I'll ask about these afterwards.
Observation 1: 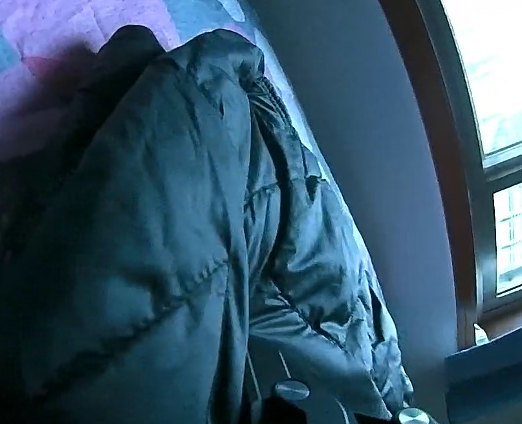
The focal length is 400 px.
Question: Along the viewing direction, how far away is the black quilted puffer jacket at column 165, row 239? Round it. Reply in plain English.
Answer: Its depth is about 3 inches.

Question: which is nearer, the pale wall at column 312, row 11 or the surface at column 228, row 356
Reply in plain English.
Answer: The surface at column 228, row 356, it seems.

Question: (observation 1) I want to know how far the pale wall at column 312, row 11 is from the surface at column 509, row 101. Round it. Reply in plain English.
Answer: The distance is about 22 inches.

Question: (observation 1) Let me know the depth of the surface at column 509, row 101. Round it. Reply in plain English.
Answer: Roughly 31 inches.

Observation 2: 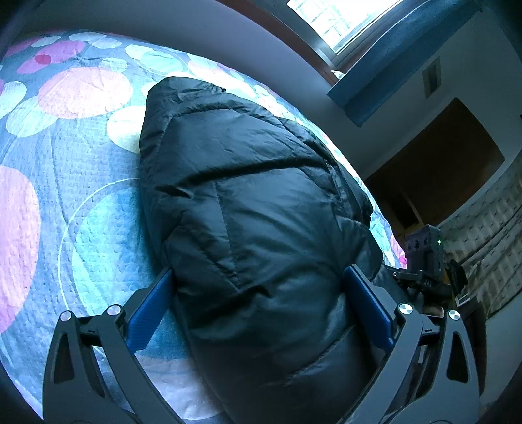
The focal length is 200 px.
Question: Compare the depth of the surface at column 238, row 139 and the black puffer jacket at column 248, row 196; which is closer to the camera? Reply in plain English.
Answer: Should be the black puffer jacket at column 248, row 196.

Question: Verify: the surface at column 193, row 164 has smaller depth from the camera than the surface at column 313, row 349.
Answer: no

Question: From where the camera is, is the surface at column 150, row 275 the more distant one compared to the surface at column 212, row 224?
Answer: yes

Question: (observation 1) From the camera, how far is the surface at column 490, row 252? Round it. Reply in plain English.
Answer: The camera is 39 inches from the surface at column 490, row 252.

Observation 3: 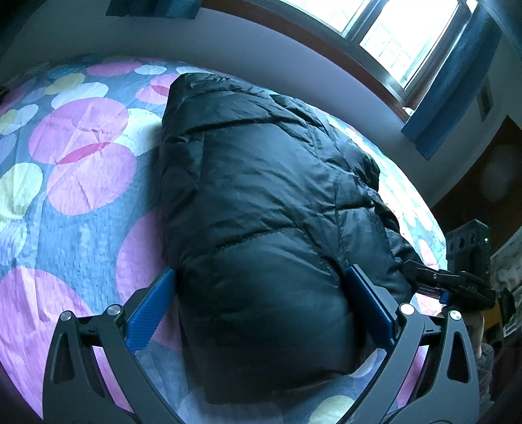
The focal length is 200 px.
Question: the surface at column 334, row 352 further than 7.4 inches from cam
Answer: no

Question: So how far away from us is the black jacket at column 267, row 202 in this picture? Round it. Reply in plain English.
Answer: 4 inches, roughly.

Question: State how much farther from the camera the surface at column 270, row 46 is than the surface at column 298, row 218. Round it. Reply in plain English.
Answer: The surface at column 270, row 46 sits 15 inches further back.

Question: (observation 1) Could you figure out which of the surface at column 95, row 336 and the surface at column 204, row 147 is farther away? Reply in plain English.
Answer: Looks like the surface at column 204, row 147.

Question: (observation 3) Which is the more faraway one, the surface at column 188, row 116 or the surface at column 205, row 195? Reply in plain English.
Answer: The surface at column 188, row 116 is further away.

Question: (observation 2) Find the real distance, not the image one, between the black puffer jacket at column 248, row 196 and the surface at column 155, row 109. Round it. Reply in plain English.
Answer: I get 6 inches.

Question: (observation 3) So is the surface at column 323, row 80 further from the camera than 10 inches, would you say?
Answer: yes

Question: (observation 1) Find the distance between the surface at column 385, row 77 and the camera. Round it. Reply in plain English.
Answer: The surface at column 385, row 77 sits about 26 inches away.

